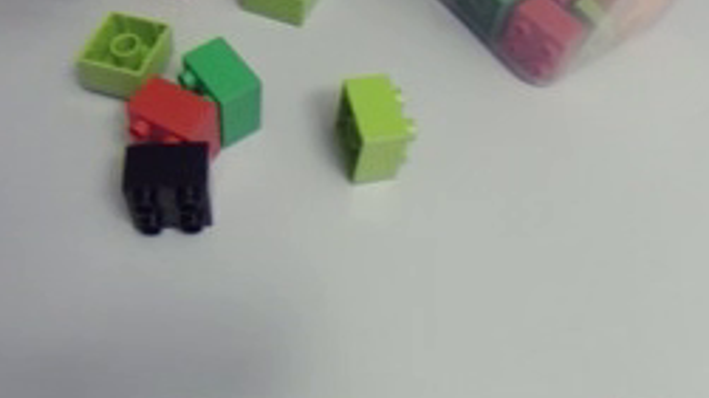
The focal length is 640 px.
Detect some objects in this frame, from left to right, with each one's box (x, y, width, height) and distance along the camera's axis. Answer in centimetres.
- green toy block: [76, 14, 96, 85]; 25.3 cm
- red toy block: [127, 76, 93, 85]; 22.2 cm
- green toy block: [178, 37, 85, 110]; 23.5 cm
- lime green toy block: [336, 76, 79, 107]; 23.8 cm

